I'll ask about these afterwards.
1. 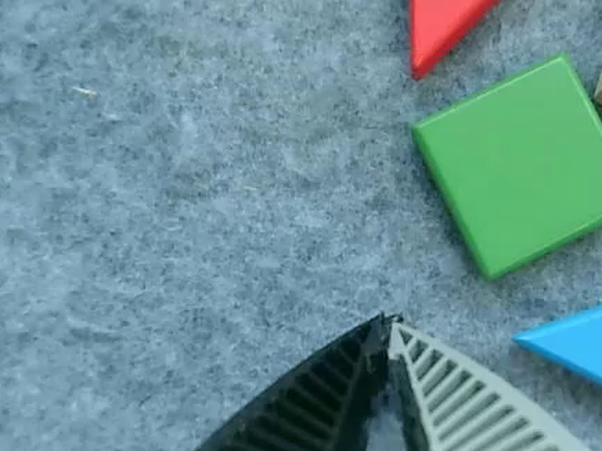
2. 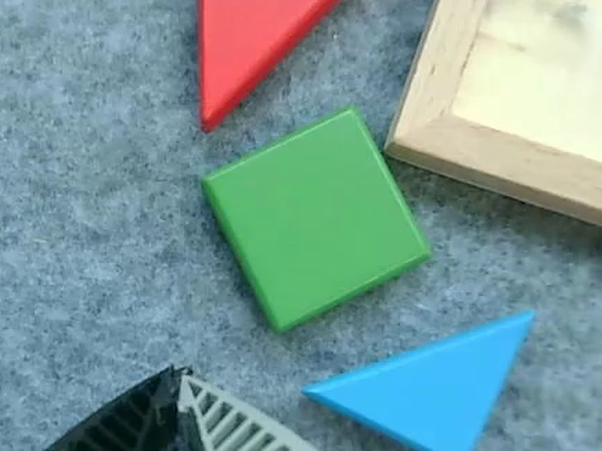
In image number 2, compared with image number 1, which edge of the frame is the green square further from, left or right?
right

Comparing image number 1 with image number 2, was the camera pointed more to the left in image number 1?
yes

